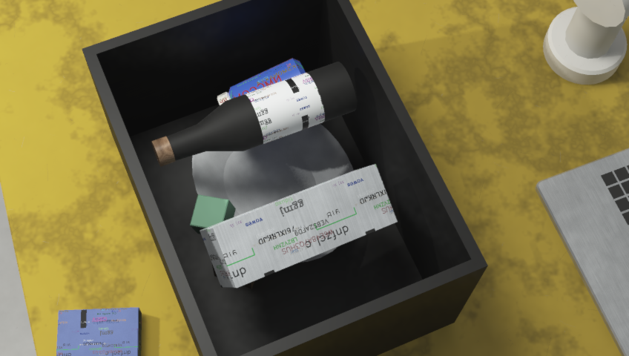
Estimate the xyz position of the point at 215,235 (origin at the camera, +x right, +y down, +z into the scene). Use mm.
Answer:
(-103, 60, 1059)

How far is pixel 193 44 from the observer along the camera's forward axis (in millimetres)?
1188

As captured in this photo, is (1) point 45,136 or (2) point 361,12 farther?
(2) point 361,12

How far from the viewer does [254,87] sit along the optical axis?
1197 millimetres

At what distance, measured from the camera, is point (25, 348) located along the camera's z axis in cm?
206.7

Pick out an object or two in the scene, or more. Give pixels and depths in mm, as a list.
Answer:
- bottle [265, 115]: 1122 mm
- block [211, 212]: 1140 mm

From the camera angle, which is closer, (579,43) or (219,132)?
(219,132)

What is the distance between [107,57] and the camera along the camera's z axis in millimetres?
1135

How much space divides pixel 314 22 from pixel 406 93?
0.18 metres

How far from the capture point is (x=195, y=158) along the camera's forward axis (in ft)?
3.95

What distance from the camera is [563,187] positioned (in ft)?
4.27

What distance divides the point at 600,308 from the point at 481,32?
0.41 m

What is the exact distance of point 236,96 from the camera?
1.20 metres

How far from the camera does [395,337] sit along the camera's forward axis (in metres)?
1.17

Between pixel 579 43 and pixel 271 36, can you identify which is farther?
pixel 579 43

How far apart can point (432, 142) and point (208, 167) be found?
305 millimetres

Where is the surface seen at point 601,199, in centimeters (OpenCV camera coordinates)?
(36.6, 2.8, 129.6)

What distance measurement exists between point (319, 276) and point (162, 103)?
29.3 centimetres
